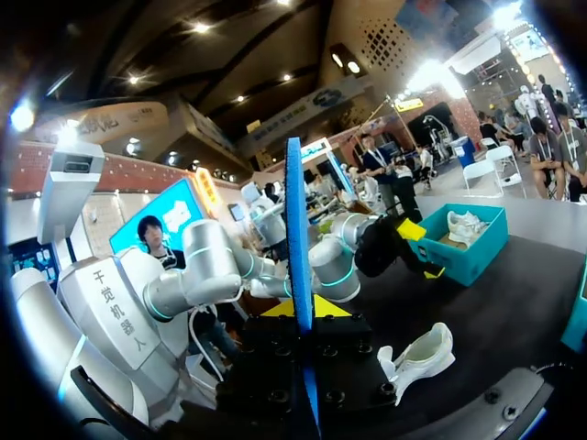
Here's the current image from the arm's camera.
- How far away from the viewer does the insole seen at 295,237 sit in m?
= 0.08
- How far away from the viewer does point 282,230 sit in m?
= 2.19
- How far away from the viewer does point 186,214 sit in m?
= 1.30
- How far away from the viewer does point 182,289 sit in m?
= 0.36
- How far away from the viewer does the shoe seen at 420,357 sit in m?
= 0.29
